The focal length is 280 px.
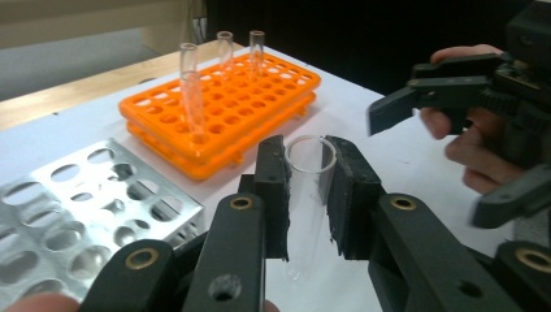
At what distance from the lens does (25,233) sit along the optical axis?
15.0 cm

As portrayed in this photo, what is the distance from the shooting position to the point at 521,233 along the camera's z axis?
294 mm

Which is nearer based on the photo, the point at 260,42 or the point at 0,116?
the point at 260,42

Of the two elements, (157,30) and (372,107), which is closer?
(372,107)

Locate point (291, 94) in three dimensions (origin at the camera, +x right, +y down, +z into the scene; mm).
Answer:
(21, -78, 355)

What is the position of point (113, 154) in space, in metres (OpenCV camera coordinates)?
(-0.119, -0.001, 0.207)

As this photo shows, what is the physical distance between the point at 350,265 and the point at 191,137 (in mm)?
183

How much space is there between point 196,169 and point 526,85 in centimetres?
25.5

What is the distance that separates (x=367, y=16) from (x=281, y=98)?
0.844 meters

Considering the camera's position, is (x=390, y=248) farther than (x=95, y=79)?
No

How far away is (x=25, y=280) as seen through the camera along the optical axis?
13.3 centimetres

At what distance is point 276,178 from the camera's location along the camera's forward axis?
8.0cm

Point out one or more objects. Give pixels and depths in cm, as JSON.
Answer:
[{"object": "test tube", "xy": [308, 195], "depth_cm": 8.9}]

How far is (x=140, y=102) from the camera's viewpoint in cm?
31.5

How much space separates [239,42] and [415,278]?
151.8 cm

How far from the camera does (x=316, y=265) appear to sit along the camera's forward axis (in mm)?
239

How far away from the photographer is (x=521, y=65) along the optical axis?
17.5 centimetres

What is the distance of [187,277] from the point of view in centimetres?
6.5
